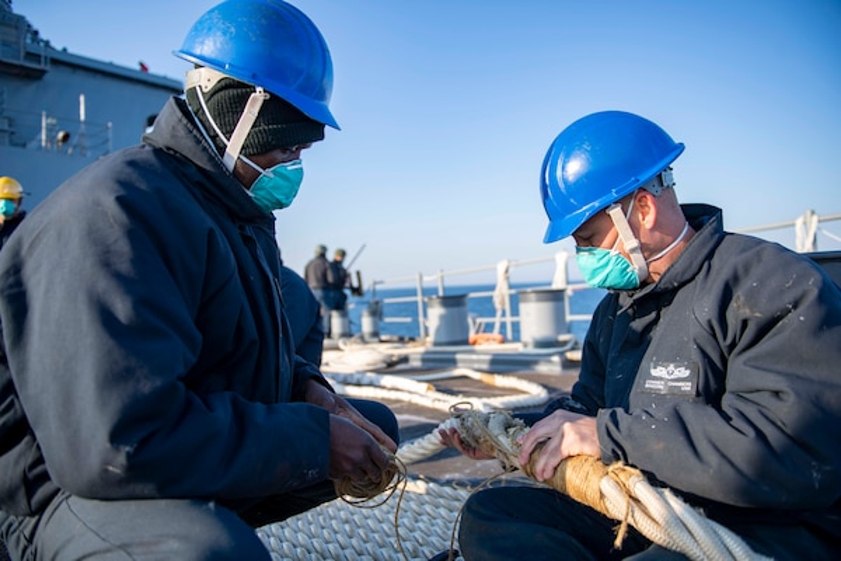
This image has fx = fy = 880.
Give me the depth of the blue hard hat at [600, 166]. I need it in m. Answer: Roughly 1.59 meters.
What's the distance from my viewpoint to the blue face mask at [606, 268]? I need it in m. Answer: Roughly 1.60 meters.
Find the distance between the spot at [794, 467] and the camera. I need it in m. Answer: Roughly 1.32 meters.
Tell me the distance from the viewpoint to the spot at [655, 244]. I need it in m. Answer: Roughly 1.58 meters.
For this image, determine the depth of the spot at [166, 443]. I need it in m. Answer: Roughly 1.26 meters.
Estimate how far from the lens the spot at [145, 299] is. I need it in m. Answer: Roughly 1.27 meters.
